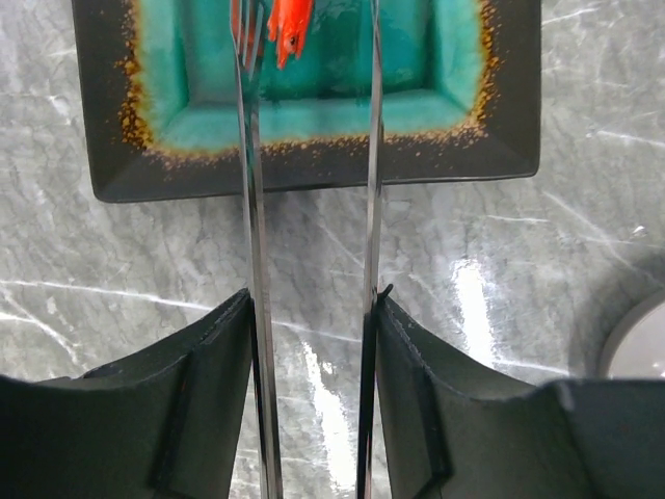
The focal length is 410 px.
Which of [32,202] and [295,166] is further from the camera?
[32,202]

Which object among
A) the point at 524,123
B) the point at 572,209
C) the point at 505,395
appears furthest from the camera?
the point at 572,209

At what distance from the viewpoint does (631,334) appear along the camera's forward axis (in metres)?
0.196

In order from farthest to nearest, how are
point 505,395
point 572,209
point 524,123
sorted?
1. point 572,209
2. point 524,123
3. point 505,395

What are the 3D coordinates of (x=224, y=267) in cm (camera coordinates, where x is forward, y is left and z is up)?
(21.5, 5.6, -0.8)

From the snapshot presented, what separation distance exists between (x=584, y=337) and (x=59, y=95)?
303 mm

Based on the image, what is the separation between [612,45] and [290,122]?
165 millimetres

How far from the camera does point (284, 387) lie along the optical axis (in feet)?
0.722

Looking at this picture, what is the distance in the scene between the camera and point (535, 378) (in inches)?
8.54

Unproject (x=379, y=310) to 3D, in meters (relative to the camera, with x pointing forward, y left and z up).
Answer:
(0.128, -0.015, -0.018)

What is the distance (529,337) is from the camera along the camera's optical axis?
21.5 cm

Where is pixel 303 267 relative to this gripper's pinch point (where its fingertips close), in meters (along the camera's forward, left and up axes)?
(0.065, 0.008, 0.010)

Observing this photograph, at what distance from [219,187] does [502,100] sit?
0.136 metres

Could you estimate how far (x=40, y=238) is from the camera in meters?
0.215

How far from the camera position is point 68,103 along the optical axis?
0.209 m

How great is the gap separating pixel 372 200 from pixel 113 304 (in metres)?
0.149

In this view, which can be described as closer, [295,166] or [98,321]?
[295,166]

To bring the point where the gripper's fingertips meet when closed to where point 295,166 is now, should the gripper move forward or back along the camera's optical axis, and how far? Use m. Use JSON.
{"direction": "forward", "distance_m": 0.039}

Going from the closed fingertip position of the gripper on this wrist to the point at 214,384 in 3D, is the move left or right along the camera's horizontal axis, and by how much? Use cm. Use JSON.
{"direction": "left", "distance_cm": 2.2}

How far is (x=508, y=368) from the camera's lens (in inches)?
8.53

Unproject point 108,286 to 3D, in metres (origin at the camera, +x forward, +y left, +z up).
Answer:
(0.217, 0.119, -0.018)

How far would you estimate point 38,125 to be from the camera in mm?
210

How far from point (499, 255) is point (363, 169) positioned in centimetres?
8.6

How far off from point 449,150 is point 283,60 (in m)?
0.090

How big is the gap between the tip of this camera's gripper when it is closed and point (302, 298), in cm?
6.7

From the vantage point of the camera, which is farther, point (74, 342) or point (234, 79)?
point (74, 342)

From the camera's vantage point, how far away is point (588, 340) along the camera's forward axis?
214mm
